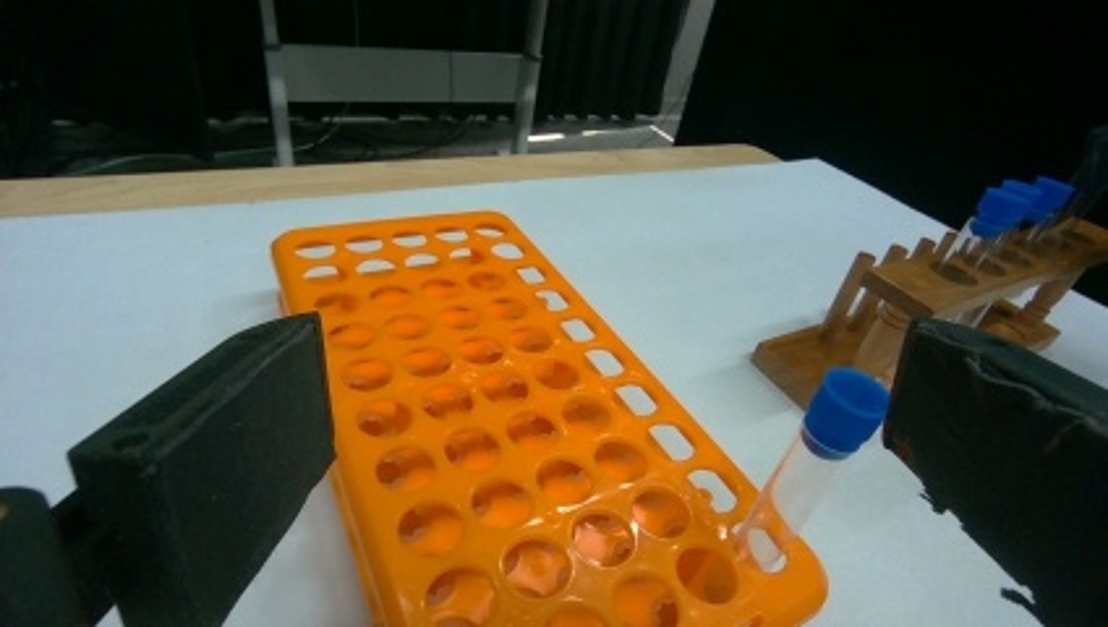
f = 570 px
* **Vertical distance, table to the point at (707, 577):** 4cm
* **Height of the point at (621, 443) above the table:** 5cm
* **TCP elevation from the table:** 13cm
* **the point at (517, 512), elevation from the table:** 5cm
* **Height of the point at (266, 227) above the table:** 0cm
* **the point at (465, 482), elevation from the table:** 5cm
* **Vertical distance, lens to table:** 20cm
